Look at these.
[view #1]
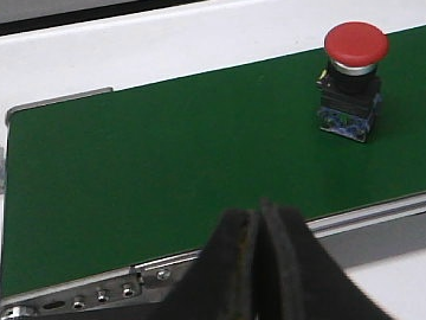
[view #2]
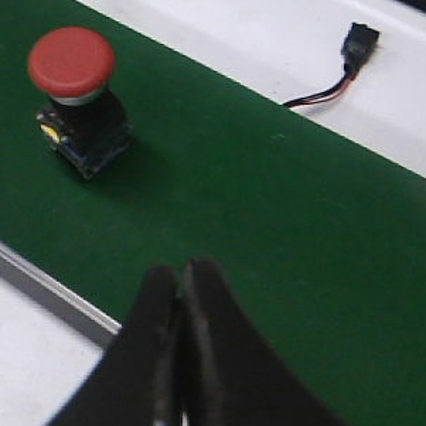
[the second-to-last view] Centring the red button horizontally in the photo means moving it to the left.
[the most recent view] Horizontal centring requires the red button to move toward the right.
